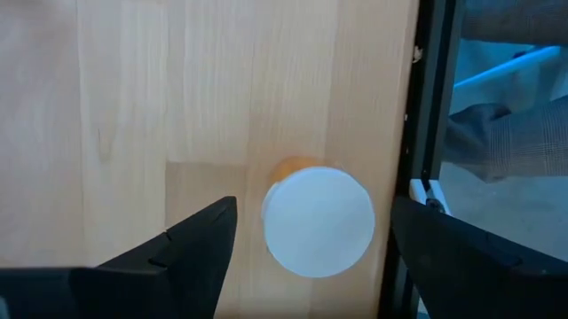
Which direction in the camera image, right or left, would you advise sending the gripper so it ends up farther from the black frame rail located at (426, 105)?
Left
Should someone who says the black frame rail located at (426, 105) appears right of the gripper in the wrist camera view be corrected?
No
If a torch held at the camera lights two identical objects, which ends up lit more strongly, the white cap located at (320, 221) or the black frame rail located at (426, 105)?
The white cap
